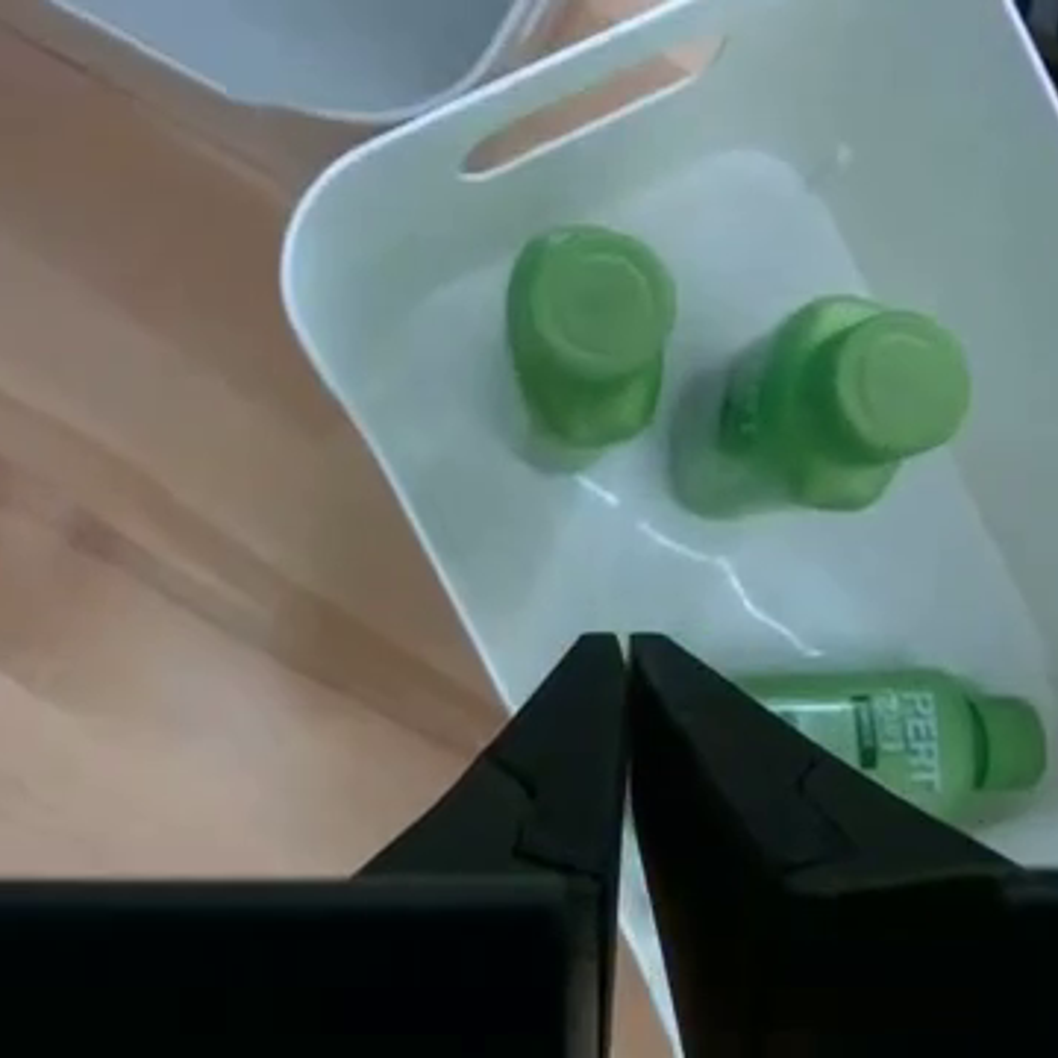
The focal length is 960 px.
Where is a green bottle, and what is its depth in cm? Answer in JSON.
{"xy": [592, 283], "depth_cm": 13.8}
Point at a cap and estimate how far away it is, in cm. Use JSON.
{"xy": [1003, 715], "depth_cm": 22.5}
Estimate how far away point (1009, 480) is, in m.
0.237
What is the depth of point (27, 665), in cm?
22.9
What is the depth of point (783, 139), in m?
0.239
